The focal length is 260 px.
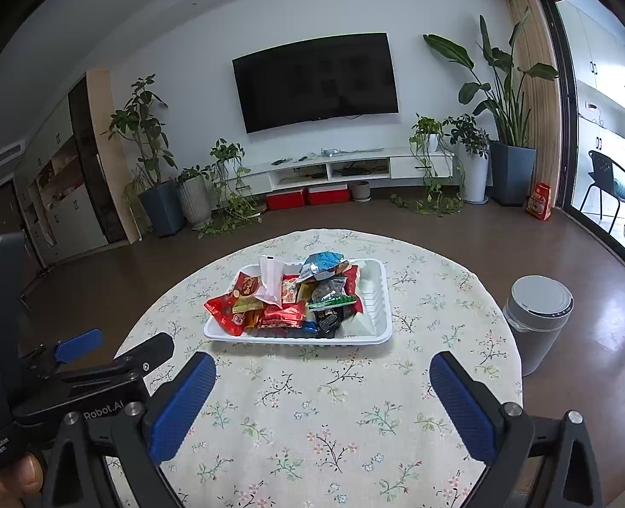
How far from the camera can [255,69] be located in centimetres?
184.9

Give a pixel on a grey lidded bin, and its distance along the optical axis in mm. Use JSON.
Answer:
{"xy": [539, 316], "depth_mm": 472}

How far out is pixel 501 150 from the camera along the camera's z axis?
157.2cm

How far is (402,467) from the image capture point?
178 millimetres

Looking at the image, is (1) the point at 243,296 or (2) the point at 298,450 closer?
(2) the point at 298,450

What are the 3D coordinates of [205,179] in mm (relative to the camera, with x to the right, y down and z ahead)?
(-995, -710, 2242)

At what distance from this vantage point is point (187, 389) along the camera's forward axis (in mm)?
80

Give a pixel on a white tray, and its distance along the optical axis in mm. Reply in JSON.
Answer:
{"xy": [379, 290], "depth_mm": 402}

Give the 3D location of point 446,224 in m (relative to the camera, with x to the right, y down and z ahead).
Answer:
(0.925, -0.222, 1.649)

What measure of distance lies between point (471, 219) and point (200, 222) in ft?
7.698

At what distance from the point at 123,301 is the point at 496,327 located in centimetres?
209.5

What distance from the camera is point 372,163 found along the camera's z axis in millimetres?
2127

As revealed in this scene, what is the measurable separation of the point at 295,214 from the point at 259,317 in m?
1.862

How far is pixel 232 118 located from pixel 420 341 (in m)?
2.442

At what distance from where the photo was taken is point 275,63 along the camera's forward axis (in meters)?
1.817

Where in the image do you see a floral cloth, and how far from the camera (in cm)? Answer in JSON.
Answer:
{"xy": [321, 431], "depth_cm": 23.4}

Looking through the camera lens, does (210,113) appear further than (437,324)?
Yes

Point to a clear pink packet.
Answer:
(271, 280)

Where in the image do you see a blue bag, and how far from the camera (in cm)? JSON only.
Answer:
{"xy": [321, 262], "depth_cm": 38.7}

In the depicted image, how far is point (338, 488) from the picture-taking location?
0.565ft

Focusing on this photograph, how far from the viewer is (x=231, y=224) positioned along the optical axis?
2185 mm

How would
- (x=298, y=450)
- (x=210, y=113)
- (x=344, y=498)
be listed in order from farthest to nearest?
1. (x=210, y=113)
2. (x=298, y=450)
3. (x=344, y=498)
